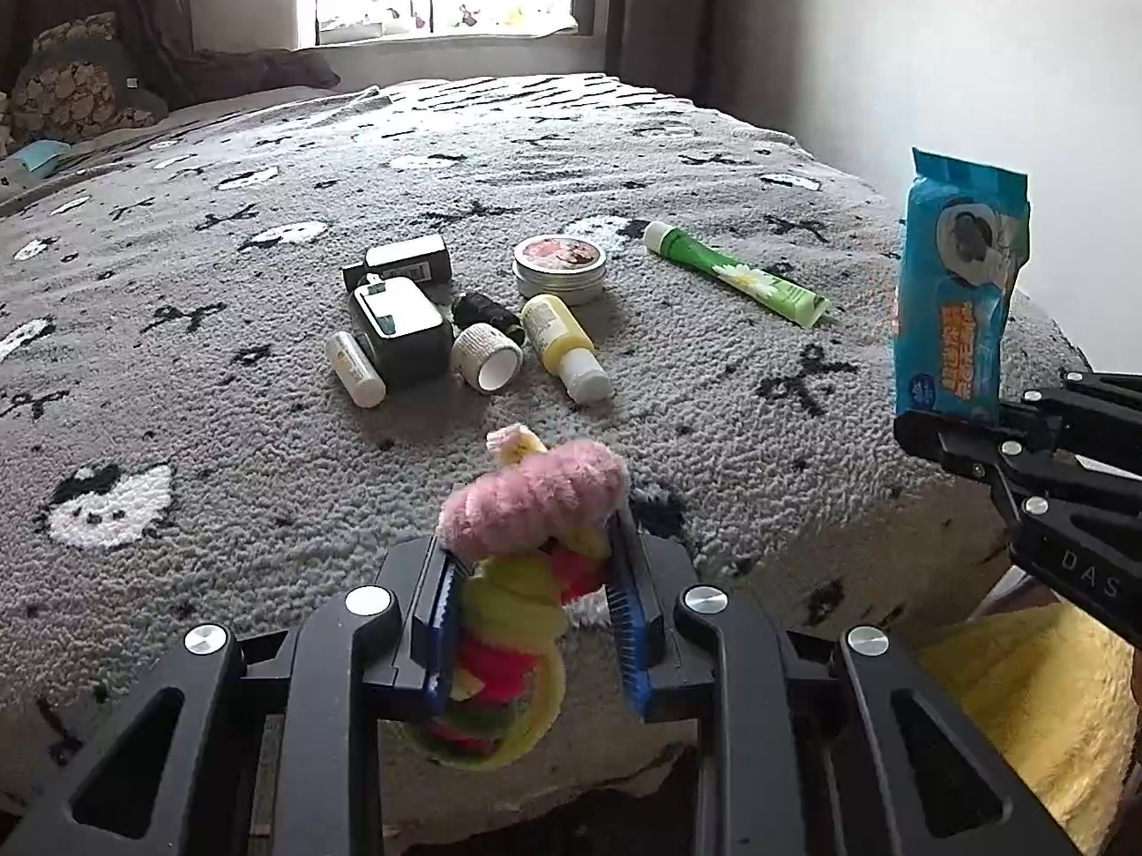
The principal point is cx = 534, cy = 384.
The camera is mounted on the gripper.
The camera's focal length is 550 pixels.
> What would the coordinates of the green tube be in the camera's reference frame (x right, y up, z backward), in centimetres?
[18.4, 4.8, -37.8]
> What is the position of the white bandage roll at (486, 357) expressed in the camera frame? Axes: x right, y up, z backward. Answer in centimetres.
[-2.9, 0.2, -29.1]
